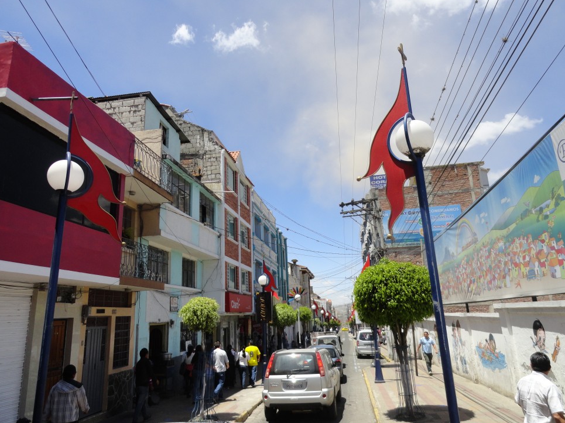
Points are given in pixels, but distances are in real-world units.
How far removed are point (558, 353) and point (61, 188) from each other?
8840mm

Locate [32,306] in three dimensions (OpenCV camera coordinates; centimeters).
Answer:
(-544, 208, 871)

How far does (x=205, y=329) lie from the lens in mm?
12433

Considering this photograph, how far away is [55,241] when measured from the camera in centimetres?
506

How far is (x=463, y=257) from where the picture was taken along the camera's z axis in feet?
42.9

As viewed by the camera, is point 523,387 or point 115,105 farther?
point 115,105

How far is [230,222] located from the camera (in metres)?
22.7

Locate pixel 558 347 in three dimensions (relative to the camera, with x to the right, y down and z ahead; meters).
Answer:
(5.15, 2.54, 7.40)

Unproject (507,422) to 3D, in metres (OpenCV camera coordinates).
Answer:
(4.40, 4.13, 7.77)

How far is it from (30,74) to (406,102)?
7.13m

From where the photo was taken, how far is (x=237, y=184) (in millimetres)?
24370

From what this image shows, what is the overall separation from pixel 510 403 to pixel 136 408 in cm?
906

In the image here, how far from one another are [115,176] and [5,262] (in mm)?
4496

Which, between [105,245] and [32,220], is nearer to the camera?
[32,220]

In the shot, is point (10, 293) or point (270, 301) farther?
point (270, 301)

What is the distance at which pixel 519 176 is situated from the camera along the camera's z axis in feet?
26.9

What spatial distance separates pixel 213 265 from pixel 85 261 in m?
11.2

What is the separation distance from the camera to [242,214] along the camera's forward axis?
24.9 metres

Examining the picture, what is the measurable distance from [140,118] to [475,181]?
25.3m

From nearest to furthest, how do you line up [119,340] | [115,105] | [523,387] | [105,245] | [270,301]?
[523,387], [105,245], [119,340], [115,105], [270,301]

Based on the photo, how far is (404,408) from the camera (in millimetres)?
9429

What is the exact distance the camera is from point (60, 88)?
29.0 feet

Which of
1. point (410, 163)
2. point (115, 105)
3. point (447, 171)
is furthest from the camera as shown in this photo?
point (447, 171)
